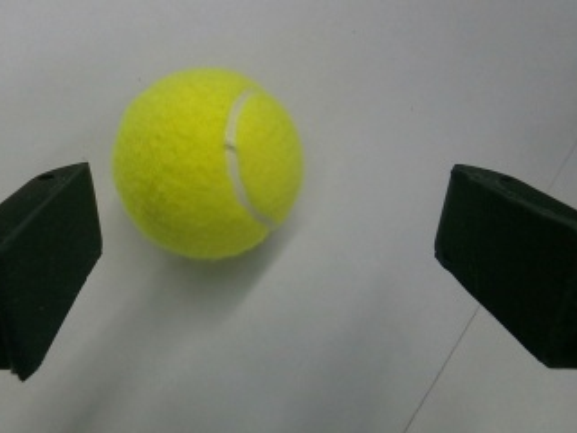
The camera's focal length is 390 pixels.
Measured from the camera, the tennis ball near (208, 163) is 0.110 m away.
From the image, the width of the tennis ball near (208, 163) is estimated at 0.060 m.
